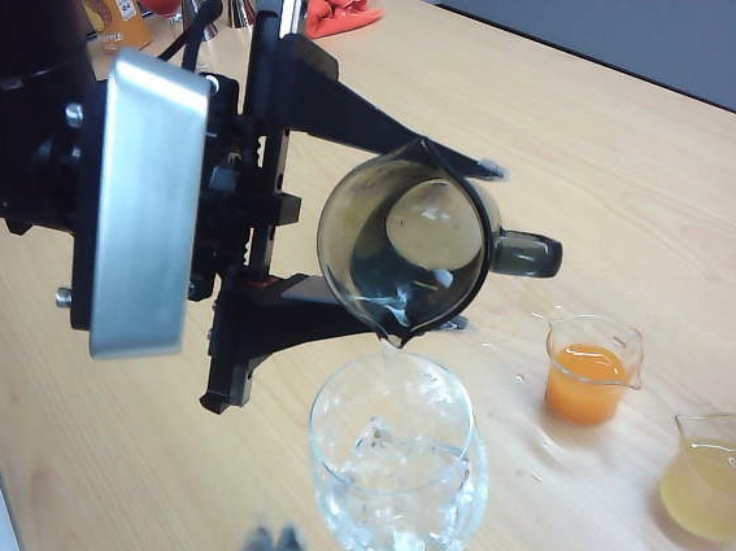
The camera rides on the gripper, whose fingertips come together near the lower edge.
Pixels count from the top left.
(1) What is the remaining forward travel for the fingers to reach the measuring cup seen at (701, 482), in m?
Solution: 0.189
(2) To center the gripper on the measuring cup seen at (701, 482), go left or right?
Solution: right
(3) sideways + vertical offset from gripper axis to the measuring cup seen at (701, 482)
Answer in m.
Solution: 0.225 right / 0.191 down
